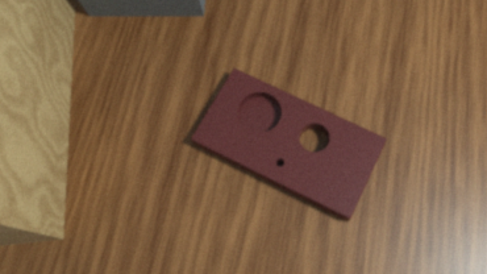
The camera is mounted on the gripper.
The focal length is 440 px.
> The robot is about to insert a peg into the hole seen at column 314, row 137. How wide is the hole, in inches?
0.7 in.
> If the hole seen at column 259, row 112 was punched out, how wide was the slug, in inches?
1.0 in.
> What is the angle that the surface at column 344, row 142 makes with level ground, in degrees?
0 deg.
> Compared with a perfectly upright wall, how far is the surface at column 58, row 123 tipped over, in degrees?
0 deg.
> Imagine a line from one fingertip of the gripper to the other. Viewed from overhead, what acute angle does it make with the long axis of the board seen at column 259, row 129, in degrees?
27 deg.
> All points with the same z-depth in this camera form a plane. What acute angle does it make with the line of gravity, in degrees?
70 deg.
